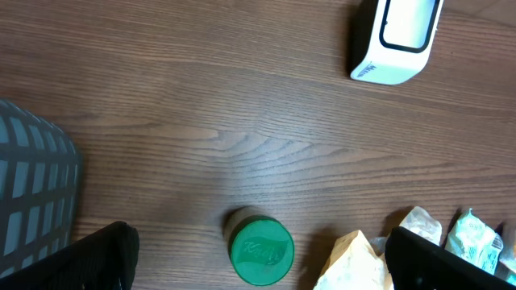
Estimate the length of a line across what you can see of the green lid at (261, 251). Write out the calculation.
Physical size ≈ 6.6 cm
Edge pixels: (234, 237), (291, 266)
Size in pixels = √((291 - 234)² + (266 - 237)²) = 64 px
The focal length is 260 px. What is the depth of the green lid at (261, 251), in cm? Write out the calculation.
Distance = focal length × physical size / size in pixels = 260 × 6.6 / 64 = 26.8 cm
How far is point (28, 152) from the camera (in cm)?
18.4
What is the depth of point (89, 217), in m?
0.306
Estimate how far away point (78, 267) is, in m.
0.069
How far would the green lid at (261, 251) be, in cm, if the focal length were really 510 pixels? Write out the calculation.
Distance = focal length × physical size / size in pixels = 510 × 6.6 / 64 = 52.6 cm
